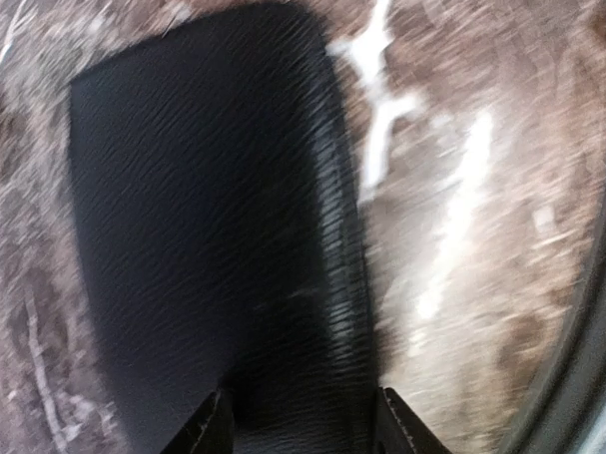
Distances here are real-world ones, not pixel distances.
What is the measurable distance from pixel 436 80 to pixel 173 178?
0.330ft

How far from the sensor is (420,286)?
4.66 inches

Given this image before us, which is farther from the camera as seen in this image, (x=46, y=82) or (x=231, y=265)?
(x=46, y=82)

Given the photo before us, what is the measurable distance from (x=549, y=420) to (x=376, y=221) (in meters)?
0.129

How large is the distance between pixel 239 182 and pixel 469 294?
92 millimetres

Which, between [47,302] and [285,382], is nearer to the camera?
[285,382]

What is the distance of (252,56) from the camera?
9.6 centimetres

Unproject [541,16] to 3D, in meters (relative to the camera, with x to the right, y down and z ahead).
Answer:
(0.107, -0.093, 0.107)

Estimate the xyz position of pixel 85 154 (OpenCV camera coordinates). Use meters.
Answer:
(-0.083, -0.028, 0.111)

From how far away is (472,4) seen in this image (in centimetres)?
11.1

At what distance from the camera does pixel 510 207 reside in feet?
0.372

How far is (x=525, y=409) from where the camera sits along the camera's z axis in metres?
0.115

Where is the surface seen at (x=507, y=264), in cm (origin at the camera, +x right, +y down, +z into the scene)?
(7.8, 1.4, 11.4)

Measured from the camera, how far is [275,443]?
99 millimetres

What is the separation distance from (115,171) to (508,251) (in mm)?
148

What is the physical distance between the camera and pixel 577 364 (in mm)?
111

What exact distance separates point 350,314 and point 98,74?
126 millimetres

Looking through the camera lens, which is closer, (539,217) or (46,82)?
(539,217)

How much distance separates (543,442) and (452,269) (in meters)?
0.108

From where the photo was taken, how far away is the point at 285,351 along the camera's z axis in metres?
0.099

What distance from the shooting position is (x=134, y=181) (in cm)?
10.6
